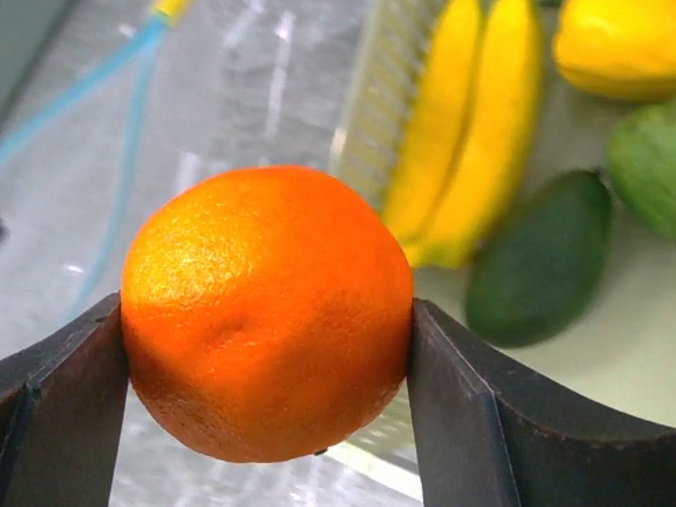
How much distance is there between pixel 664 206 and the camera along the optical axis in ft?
0.882

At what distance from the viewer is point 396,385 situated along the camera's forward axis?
13.9 centimetres

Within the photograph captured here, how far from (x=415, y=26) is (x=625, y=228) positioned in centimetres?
16.3

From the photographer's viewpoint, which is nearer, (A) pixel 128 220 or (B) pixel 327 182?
(B) pixel 327 182

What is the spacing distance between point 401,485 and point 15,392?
0.736 feet

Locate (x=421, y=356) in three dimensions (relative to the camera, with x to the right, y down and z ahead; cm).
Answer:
(1.7, 2.1, 12.6)

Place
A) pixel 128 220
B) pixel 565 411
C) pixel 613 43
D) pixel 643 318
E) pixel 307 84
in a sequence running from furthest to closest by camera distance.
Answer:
pixel 128 220, pixel 307 84, pixel 643 318, pixel 613 43, pixel 565 411

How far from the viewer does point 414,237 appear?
0.330 m

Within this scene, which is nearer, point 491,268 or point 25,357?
point 25,357

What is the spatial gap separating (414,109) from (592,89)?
96mm

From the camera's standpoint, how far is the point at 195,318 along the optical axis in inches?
4.64

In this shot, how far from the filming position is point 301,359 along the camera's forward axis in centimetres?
12.0

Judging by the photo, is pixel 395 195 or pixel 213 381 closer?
pixel 213 381

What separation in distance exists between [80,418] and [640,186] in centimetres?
25.4

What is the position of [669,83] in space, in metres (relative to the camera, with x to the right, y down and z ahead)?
(0.156, -0.081, 0.288)

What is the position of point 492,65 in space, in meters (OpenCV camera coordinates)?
(0.083, -0.102, 0.326)

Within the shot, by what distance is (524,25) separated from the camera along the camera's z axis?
1.036 feet

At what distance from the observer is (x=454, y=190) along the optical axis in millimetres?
336

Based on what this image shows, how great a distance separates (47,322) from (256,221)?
1.563 ft

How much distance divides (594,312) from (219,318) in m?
0.265

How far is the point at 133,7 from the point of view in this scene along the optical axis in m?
0.530

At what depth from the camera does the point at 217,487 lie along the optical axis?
1.380 ft

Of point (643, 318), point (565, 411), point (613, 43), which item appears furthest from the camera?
point (643, 318)
